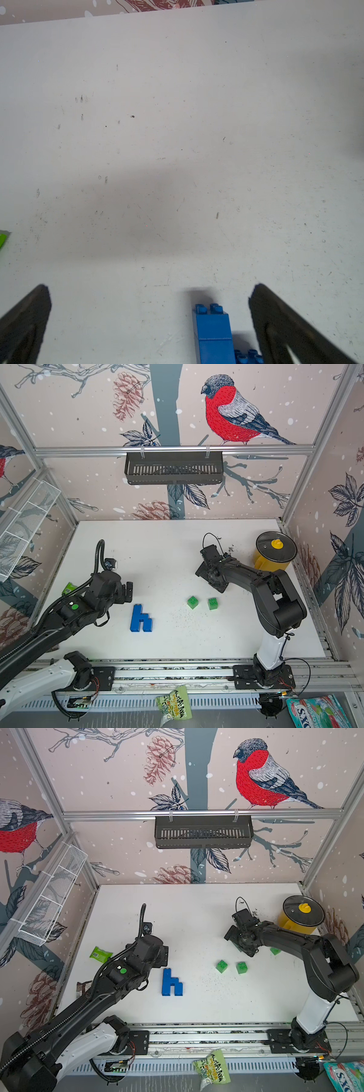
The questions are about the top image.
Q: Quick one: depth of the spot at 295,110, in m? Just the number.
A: 0.350
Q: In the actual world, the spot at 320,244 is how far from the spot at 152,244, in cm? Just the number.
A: 20.2
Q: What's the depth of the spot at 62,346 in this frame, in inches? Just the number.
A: 8.1
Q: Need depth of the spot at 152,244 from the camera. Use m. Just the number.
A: 0.255
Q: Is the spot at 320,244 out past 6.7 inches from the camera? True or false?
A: True
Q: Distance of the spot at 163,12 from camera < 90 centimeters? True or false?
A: True
